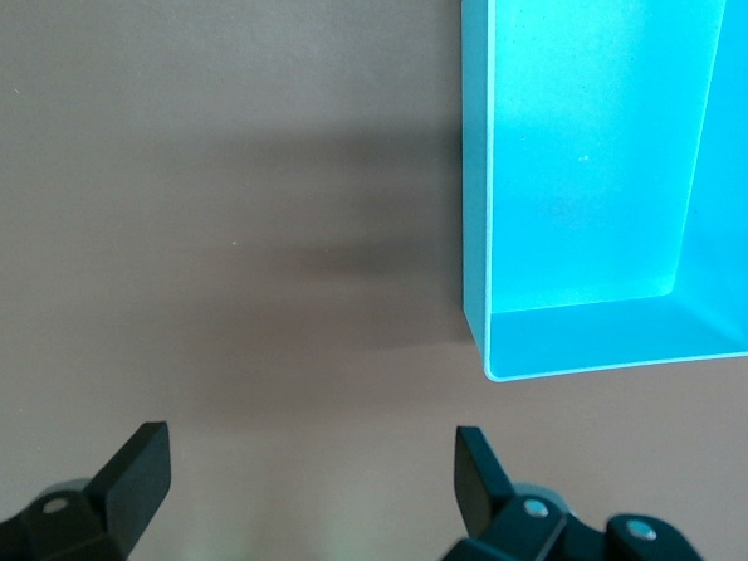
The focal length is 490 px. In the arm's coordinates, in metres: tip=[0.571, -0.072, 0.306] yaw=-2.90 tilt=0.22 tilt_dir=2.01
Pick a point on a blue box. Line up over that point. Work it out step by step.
Blue box: pixel (606, 64)
Spot straight below the gripper: (318, 216)
Gap right in the image: about 0.256 m
Gap up in the image: about 0.133 m
Image right, in the arm's axes = (cos(yaw), sin(yaw)) = (cos(-2.90), sin(-2.90)) = (-0.971, -0.239)
Image up, in the arm's axes = (-sin(yaw), cos(yaw)) = (0.239, -0.971)
Move = gap right * image right + gap up * image up = 0.256 * (-0.971, -0.239) + 0.133 * (0.239, -0.971) = (-0.217, -0.190) m
Target = tip + move = (0.571, -0.072) + (-0.217, -0.190) = (0.354, -0.262) m
Length of the move = sqrt((-0.217)^2 + (-0.190)^2) = 0.288 m
Lined up already (within 0.02 m)? 0.288 >= 0.02, so no
